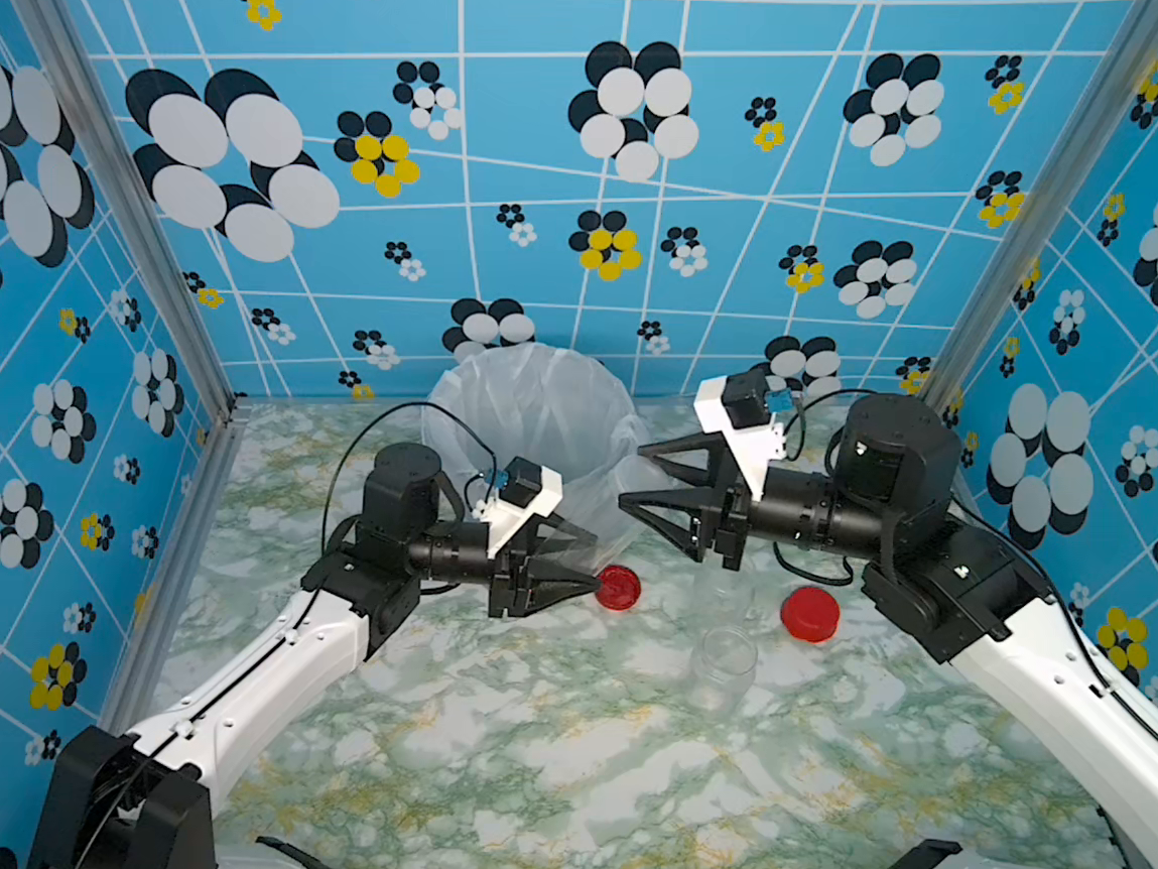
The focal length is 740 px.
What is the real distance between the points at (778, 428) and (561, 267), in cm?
62.7
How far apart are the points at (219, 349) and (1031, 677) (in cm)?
113.8
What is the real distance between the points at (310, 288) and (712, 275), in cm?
59.5
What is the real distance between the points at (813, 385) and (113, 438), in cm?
106.2
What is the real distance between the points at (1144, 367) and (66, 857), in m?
1.107
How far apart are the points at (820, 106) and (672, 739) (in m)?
0.783
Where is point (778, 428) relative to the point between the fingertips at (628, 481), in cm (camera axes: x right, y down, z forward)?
9.7, -3.9, -8.2
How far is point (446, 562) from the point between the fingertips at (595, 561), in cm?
14.2
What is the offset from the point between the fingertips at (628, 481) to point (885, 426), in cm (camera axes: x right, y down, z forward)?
15.2, -3.8, -12.6
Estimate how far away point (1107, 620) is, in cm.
89.5
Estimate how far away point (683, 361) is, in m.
1.219
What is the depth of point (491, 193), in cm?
99.2
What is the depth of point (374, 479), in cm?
60.3
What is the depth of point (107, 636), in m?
0.962
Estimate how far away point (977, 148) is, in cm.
93.3
